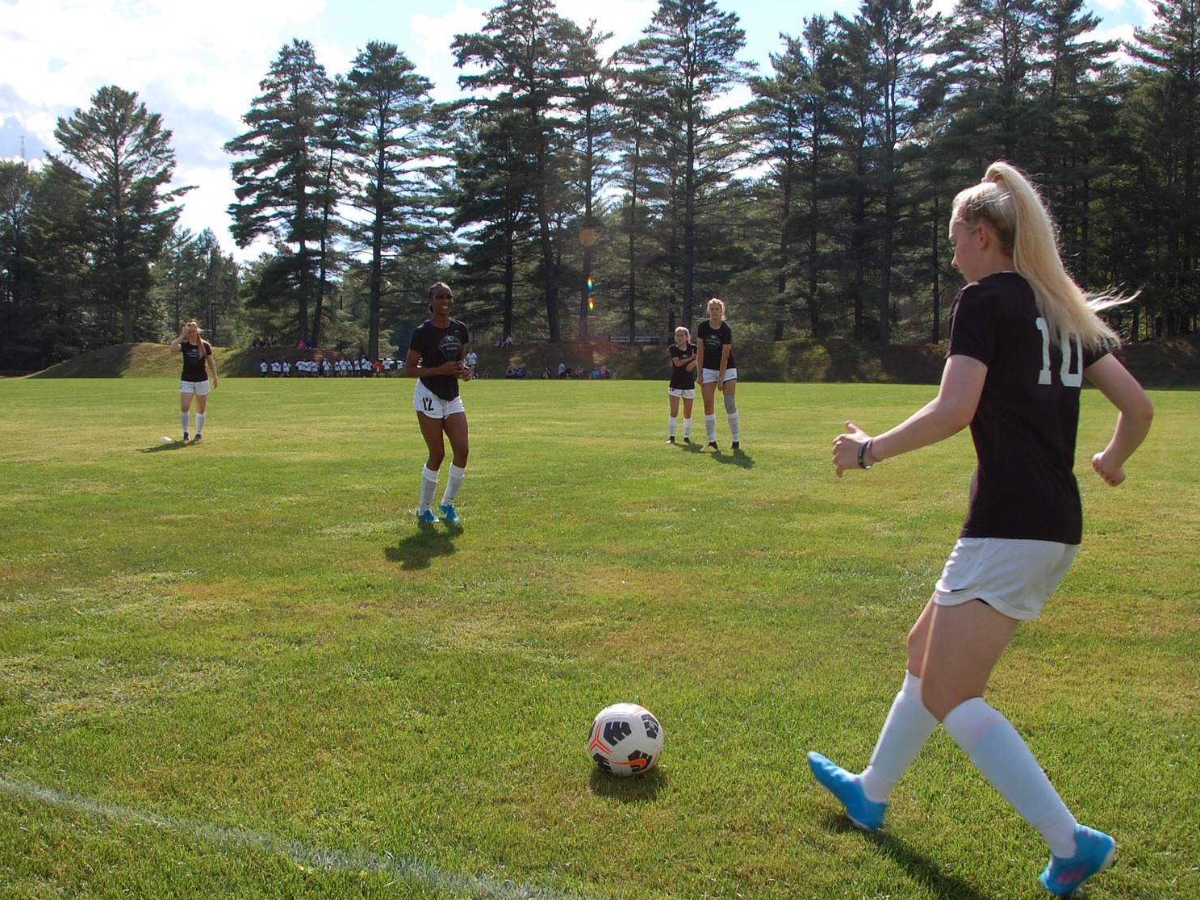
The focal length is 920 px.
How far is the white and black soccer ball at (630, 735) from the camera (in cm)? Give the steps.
Edge pixels: (588, 739), (664, 739)
True size ≈ 31.9 cm
Size in pixels = 664 - 588 = 76 px
Depth = focal length · true size / size in pixels = 920 · 31.9 / 76 = 386.2 cm
